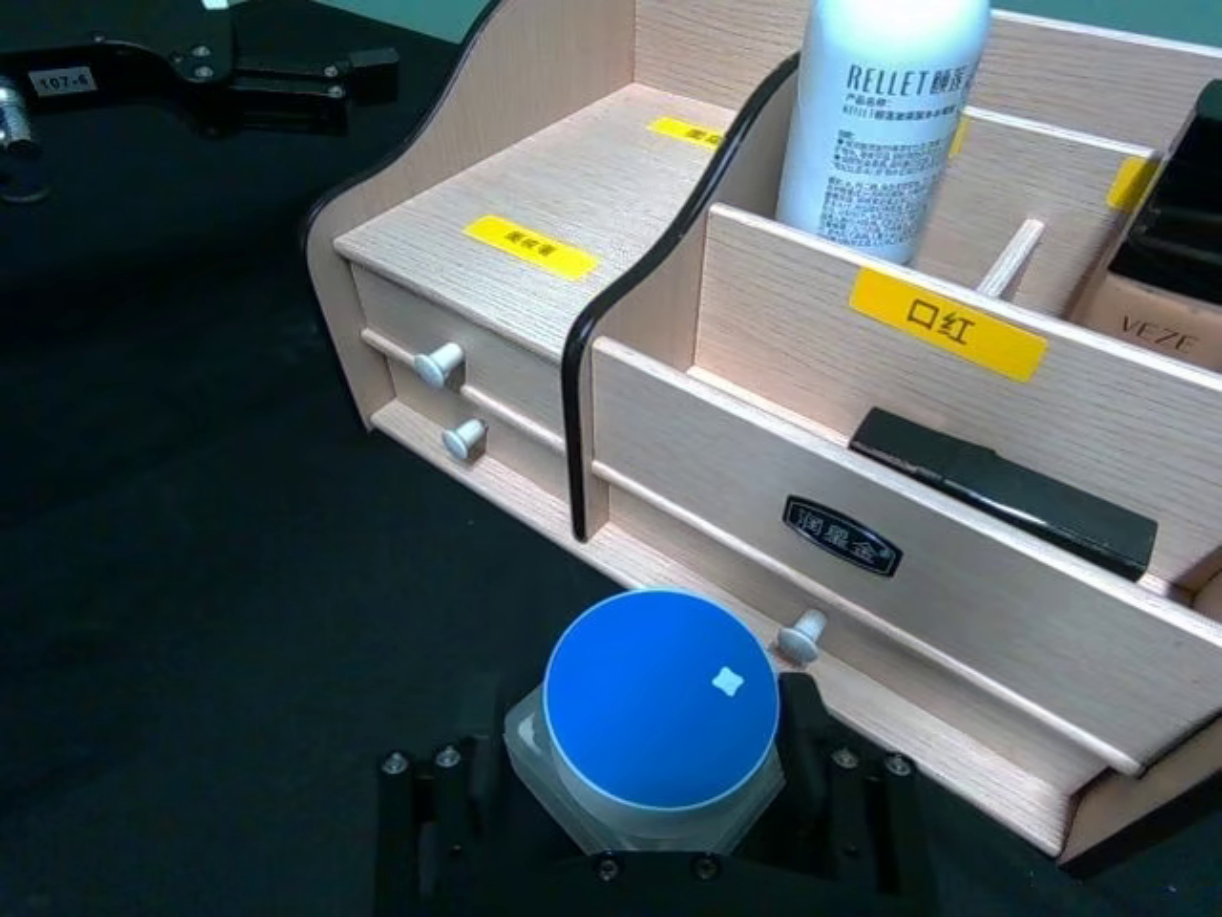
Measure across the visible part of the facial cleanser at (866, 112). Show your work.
Actual size: about 4.2 cm
Edges: (796, 95), (954, 135)
Apparent size = sqrt((954 - 796)^2 + (135 - 95)^2) = 163 px
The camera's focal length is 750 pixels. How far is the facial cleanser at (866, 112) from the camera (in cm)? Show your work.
Depth = focal length * actual size / apparent size = 750 * 4.2 / 163 = 19.3 cm
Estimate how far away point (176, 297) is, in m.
0.37
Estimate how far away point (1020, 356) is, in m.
0.19
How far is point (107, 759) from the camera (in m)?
0.22
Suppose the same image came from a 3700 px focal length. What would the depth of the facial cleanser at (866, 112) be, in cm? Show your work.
Depth = focal length * actual size / apparent size = 3700 * 4.2 / 163 = 95.3 cm
